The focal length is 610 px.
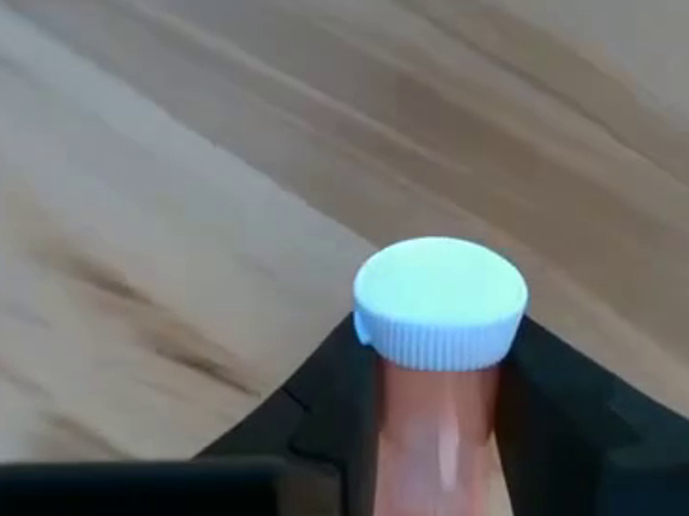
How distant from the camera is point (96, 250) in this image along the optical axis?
15.3 centimetres

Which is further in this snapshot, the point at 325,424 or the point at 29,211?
the point at 29,211

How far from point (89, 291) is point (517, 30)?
0.392 feet

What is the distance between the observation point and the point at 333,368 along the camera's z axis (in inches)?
3.20

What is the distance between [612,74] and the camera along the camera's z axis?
10.9 centimetres

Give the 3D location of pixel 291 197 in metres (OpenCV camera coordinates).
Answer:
(-0.011, -0.013, 0.135)

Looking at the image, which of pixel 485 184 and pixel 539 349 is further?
pixel 485 184

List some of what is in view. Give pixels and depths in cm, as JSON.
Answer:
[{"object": "white cap", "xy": [440, 303], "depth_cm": 8.9}, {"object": "pinkish bottle", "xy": [432, 438], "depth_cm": 9.3}]

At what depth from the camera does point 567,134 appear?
115 millimetres

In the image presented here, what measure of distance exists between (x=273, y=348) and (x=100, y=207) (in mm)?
54

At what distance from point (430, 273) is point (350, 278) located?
4.3 centimetres

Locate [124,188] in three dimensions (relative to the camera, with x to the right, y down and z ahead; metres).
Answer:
(-0.051, -0.016, 0.145)

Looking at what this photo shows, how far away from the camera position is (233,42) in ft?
0.41

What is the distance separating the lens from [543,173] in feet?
0.39

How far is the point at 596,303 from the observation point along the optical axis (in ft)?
0.41

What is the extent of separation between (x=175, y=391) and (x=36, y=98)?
79 mm

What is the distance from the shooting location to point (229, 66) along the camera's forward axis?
0.419 feet

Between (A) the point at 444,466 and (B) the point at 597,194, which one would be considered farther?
(B) the point at 597,194
